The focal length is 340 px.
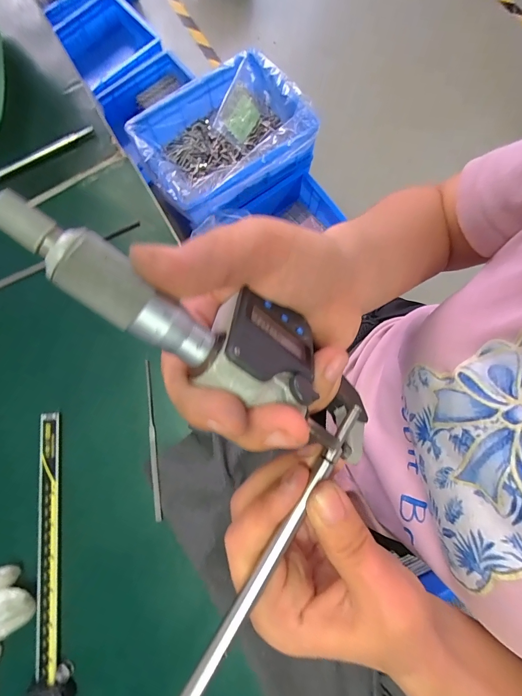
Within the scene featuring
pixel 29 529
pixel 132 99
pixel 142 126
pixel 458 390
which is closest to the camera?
pixel 458 390

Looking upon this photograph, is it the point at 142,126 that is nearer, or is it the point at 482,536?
the point at 482,536

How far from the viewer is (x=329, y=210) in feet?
2.979

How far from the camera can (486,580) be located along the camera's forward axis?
0.183 m

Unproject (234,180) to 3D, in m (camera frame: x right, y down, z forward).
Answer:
(-0.063, -0.400, 0.804)

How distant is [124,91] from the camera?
103.1 cm

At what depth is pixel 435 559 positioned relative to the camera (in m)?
0.235

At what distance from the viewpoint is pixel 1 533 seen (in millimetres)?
306

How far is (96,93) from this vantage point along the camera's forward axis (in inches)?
42.53

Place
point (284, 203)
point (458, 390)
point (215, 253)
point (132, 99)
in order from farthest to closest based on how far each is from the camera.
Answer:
point (132, 99) → point (284, 203) → point (458, 390) → point (215, 253)

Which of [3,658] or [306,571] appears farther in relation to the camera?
[3,658]

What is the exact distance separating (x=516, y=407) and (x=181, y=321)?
0.174 metres

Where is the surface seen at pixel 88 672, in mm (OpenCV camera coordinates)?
(-141, 266, 275)

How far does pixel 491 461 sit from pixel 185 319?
0.590ft

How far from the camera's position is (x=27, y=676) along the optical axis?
0.275 meters

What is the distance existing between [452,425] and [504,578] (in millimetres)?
80

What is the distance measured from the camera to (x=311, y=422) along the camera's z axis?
0.138 metres

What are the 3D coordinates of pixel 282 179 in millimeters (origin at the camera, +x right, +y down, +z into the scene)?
(57, -443, 882)

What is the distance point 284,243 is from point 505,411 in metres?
0.148

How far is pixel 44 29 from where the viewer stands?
0.379 m

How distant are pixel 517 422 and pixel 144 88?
54.20 inches

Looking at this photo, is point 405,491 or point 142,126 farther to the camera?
point 142,126

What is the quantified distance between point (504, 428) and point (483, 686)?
13.3cm
